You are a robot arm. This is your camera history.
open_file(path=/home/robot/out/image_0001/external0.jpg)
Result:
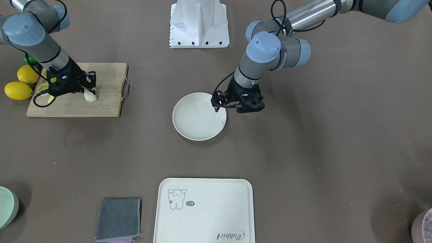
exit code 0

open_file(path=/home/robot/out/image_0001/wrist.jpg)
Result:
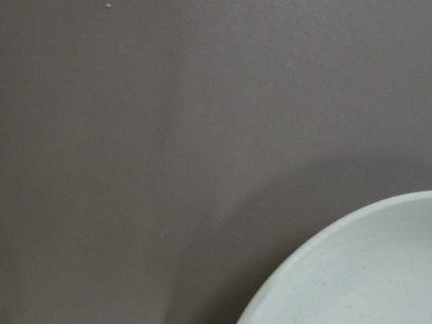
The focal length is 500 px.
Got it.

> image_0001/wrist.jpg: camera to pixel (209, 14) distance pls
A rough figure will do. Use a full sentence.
Relative to the camera, pixel (209, 14) sits at a depth of 21 cm.
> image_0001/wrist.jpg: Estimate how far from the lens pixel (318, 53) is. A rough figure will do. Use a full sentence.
Pixel (318, 53) lies at roughly 22 cm from the camera.
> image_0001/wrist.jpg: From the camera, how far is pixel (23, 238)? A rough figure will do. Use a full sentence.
Relative to the camera, pixel (23, 238) sits at a depth of 18 cm.
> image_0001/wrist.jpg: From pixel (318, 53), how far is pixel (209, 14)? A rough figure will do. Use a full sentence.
The direct distance between pixel (318, 53) and pixel (209, 14) works out to 5 cm.
